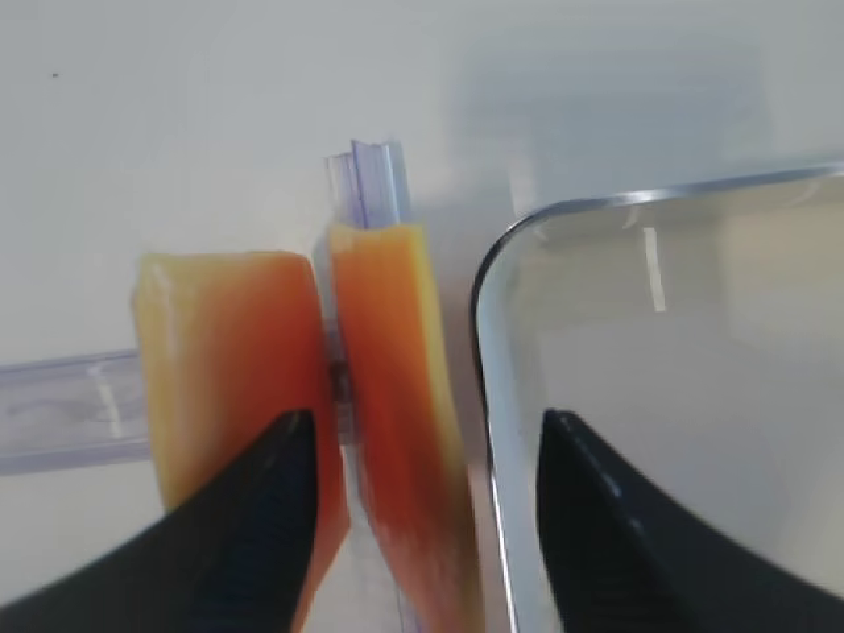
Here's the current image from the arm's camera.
To line the gripper up with the slice at (230, 323), it needs to move 0.037 m to the left.
Counting only the direction the gripper points, the slice at (230, 323) is ahead of the jaw tips by 0.009 m.
In the gripper frame, the slice at (230, 323)'s up/down displacement from the approach line is 0.019 m up.
